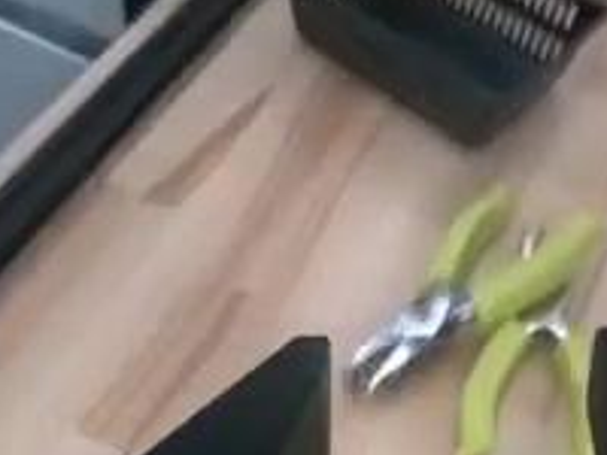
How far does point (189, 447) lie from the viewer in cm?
7.8

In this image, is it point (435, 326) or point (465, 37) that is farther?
point (465, 37)

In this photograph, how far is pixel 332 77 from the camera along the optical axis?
550mm

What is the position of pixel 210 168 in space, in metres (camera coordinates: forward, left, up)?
(0.503, 0.046, 0.030)

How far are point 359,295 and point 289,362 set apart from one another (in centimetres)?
36.2

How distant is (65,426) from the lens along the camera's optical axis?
0.409 m

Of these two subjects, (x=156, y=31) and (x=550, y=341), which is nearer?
(x=550, y=341)

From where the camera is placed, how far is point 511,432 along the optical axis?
417 millimetres

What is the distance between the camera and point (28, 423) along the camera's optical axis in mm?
409

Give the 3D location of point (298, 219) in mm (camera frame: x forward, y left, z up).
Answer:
(484, 1, 4)

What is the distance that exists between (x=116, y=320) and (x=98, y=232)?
0.168 ft

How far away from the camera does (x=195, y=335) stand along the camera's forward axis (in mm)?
440

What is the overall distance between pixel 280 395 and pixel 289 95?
460 mm

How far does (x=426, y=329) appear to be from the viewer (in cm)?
42.6

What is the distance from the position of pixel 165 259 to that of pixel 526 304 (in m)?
0.167

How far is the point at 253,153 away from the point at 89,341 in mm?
133

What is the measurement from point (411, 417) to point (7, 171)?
0.224m

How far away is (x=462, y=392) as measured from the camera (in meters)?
0.419

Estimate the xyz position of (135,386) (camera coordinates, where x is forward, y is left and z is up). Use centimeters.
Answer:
(42.2, 7.0, -6.7)

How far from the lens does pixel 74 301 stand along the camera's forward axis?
1.467 ft
